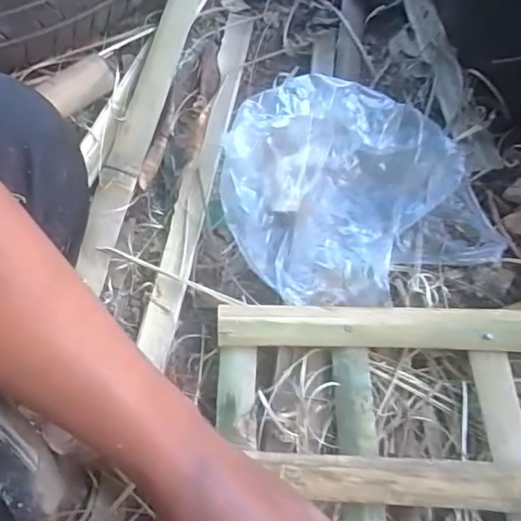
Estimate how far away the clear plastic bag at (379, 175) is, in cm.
39.8
